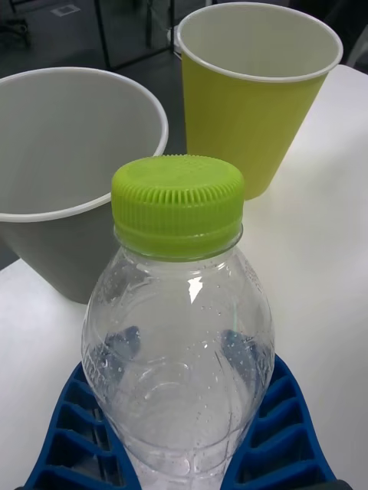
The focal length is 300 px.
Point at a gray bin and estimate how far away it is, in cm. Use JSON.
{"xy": [69, 200], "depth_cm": 44.6}
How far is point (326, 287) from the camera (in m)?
0.445
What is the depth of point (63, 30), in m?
2.306
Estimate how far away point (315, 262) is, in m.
0.468
